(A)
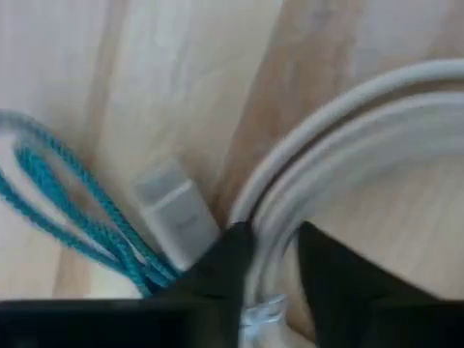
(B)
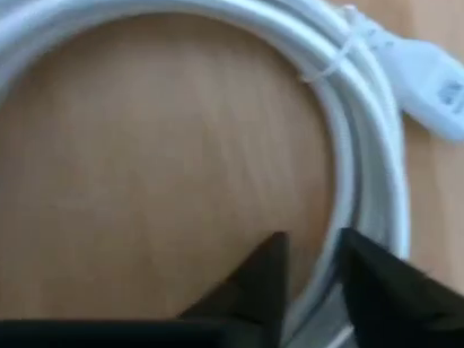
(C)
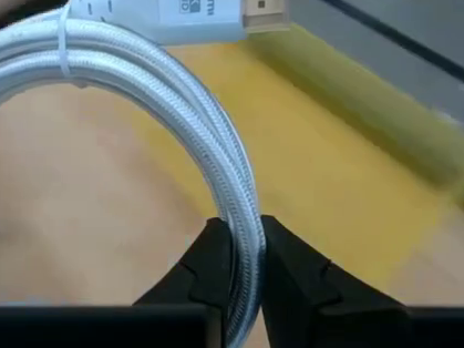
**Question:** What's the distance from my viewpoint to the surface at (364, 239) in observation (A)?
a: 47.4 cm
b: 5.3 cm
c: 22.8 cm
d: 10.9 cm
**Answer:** d: 10.9 cm

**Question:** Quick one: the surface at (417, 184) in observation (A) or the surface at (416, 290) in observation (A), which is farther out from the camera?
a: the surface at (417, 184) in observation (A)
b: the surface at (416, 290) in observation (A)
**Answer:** a: the surface at (417, 184) in observation (A)

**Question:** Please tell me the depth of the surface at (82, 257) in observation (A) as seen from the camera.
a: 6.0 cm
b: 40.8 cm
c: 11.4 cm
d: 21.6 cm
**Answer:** c: 11.4 cm

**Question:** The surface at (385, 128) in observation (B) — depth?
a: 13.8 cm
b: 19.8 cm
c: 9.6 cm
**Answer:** c: 9.6 cm

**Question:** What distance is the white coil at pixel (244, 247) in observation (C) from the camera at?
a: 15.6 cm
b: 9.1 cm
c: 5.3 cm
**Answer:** b: 9.1 cm

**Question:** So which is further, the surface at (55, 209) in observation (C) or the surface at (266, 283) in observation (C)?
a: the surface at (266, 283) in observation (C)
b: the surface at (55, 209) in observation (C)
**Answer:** b: the surface at (55, 209) in observation (C)

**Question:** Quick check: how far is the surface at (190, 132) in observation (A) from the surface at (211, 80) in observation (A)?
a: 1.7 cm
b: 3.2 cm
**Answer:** a: 1.7 cm

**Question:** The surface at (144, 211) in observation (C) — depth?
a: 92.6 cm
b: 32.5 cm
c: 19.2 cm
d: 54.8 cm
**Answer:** b: 32.5 cm

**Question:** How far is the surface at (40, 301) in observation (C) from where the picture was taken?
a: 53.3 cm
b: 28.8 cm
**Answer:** b: 28.8 cm

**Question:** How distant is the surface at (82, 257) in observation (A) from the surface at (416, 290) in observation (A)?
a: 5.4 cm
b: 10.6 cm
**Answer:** b: 10.6 cm

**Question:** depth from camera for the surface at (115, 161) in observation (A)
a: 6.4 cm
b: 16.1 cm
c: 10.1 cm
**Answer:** c: 10.1 cm

